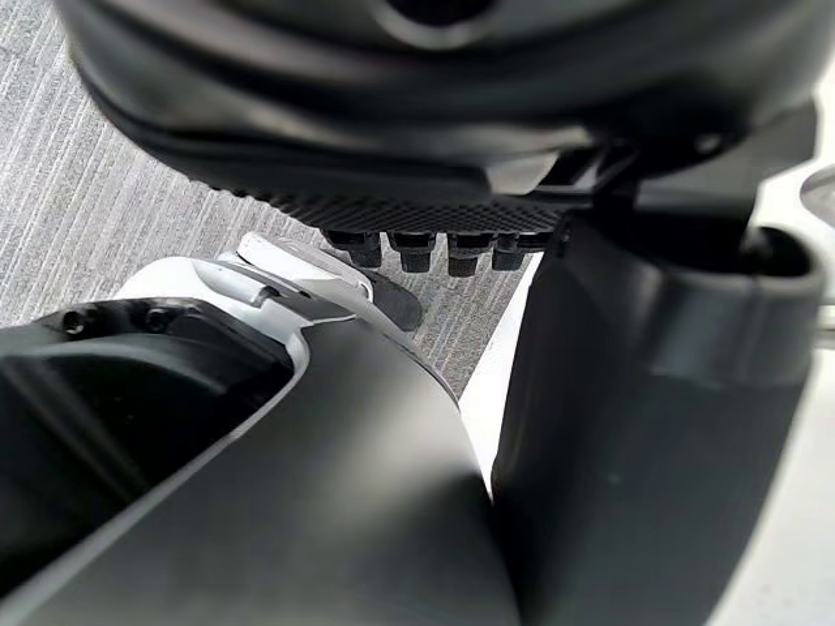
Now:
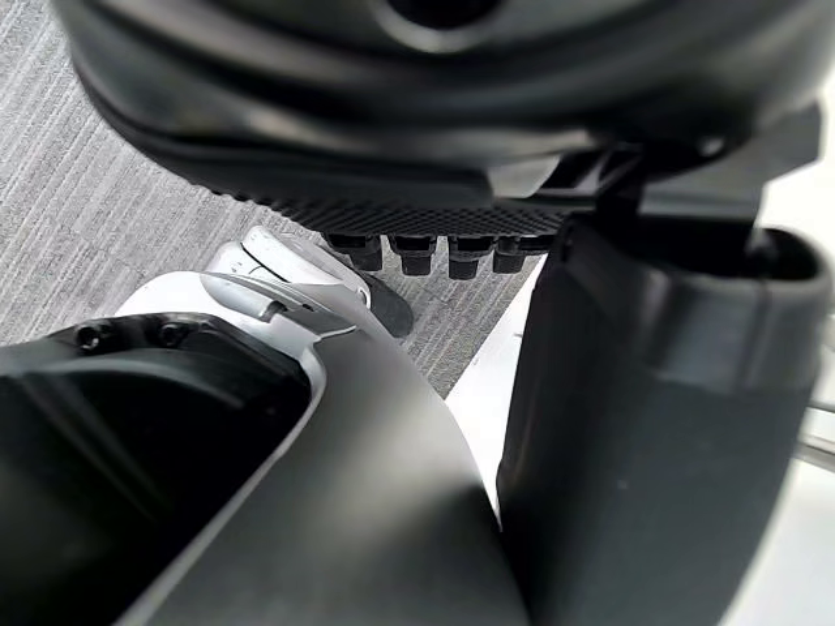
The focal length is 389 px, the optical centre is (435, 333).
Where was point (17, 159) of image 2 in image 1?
[32, 208]
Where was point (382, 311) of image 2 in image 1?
[390, 305]
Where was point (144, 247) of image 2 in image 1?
hidden
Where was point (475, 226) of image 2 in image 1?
on the gripper
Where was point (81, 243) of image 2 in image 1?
[100, 279]
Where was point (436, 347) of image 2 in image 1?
[450, 337]
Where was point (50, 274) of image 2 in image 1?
hidden
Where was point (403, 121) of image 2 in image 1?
on the gripper
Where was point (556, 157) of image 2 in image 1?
on the gripper
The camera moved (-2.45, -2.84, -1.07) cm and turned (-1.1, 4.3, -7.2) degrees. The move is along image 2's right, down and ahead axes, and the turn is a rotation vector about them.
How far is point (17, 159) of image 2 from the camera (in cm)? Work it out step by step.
Same point in image 1: (32, 208)
Lens distortion: too large to triangulate
Depth by eye ≈ 52.6 cm
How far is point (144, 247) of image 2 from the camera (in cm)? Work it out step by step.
Same point in image 1: hidden, so can't triangulate
Depth by eye ≈ 56.9 cm
